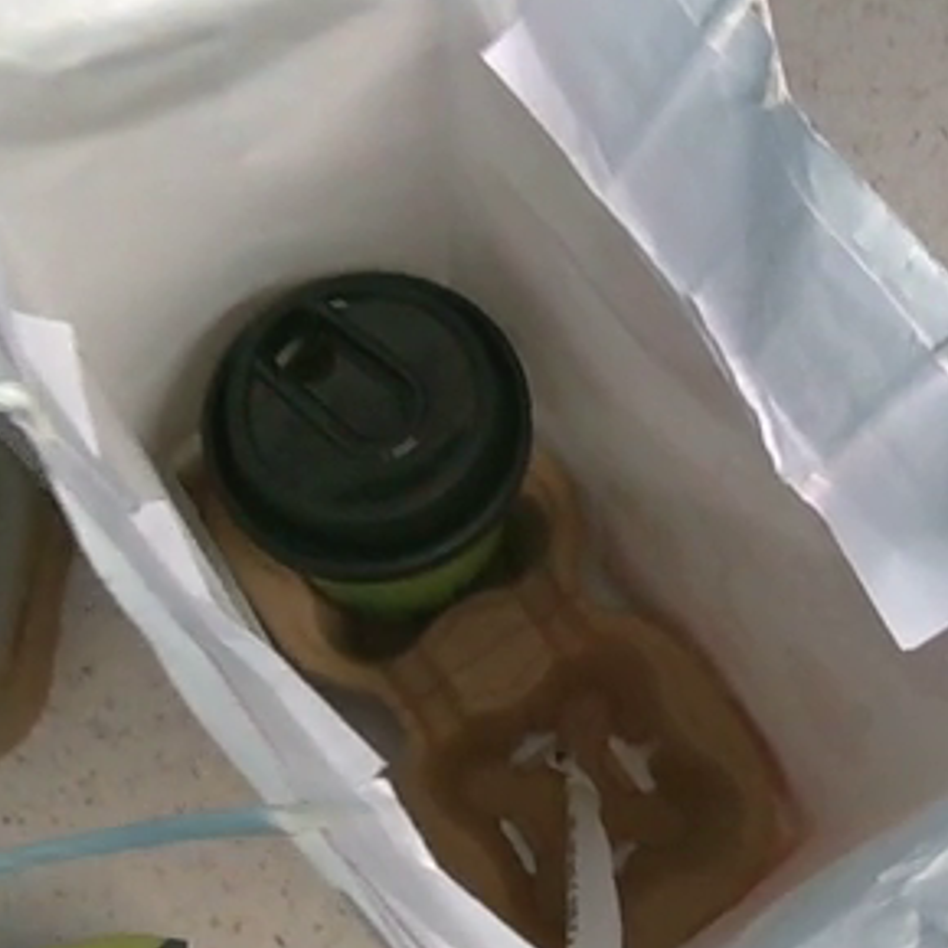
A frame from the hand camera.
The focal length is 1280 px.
Q: Which way in the image, up or down, should the robot move the brown cardboard carrier at (583, 769) to put it at the takeout coffee at (367, 420)?
A: up
Q: With the brown cardboard carrier at (583, 769) as the fixed target, is the open white paper bag at (851, 377) moved down or up in the image?
A: down
Q: is the takeout coffee at (367, 420) less than 200 millimetres across
A: yes
Q: Please say whether the brown cardboard carrier at (583, 769) appears left or right of the open white paper bag at (851, 377) in the photo.
A: left
Q: In the frame, is the open white paper bag at (851, 377) to the right or to the left of the takeout coffee at (367, 420)?
A: right
Q: If the takeout coffee at (367, 420) is the reference, is the open white paper bag at (851, 377) closer to the camera or farther away?
A: closer
Q: Versus the open white paper bag at (851, 377), is the brown cardboard carrier at (583, 769) closer or farther in camera depth?
A: farther
